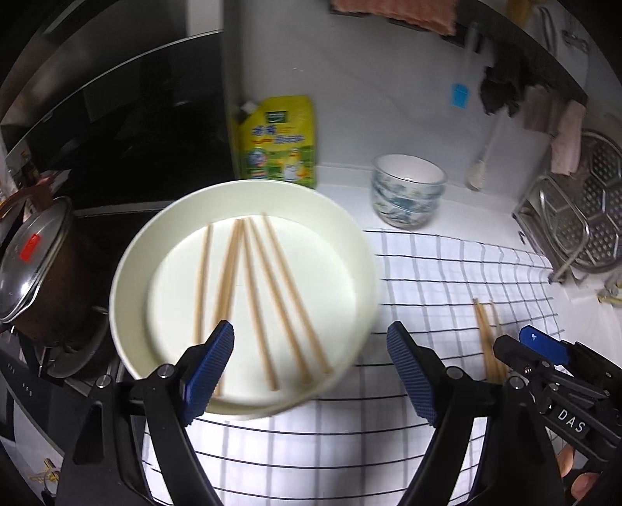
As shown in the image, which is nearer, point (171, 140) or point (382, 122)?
point (171, 140)

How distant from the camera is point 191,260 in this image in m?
0.29

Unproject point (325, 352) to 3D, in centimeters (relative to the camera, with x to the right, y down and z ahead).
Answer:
(1.5, 9.2, 22.9)

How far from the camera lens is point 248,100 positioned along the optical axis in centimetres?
32.8

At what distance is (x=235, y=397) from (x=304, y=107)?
0.41 metres

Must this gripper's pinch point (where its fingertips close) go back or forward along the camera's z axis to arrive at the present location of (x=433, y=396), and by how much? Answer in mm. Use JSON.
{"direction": "back", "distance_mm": 67}

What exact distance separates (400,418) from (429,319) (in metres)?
0.14

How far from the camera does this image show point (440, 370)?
73 mm

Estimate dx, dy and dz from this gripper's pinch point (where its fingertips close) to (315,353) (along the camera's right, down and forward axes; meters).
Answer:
(0.005, 0.058, 0.098)

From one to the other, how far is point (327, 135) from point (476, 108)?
300 millimetres

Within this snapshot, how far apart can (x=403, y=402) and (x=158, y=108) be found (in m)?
0.51

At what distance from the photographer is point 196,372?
0.07m

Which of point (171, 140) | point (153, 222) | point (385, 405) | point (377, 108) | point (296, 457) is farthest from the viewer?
point (377, 108)

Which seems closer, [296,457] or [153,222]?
[296,457]

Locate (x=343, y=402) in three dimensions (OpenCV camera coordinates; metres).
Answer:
(0.035, 0.148, 0.218)

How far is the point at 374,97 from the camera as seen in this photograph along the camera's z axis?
1.048 feet

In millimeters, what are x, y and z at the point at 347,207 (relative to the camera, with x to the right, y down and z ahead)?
(65, -95, 411)

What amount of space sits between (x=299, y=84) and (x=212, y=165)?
19.3cm

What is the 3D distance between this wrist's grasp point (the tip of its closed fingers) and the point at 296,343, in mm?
115

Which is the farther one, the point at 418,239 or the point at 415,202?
the point at 418,239

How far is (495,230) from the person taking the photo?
415 millimetres

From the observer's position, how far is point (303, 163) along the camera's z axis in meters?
0.40

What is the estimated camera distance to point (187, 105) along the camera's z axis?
256mm

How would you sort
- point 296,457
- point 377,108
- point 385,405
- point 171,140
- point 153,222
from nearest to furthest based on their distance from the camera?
1. point 296,457
2. point 385,405
3. point 153,222
4. point 171,140
5. point 377,108

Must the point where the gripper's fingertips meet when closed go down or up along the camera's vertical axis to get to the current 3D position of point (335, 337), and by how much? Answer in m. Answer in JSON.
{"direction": "down", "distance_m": 0.045}

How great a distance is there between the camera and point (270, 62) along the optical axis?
0.28 metres

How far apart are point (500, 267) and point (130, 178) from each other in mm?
713
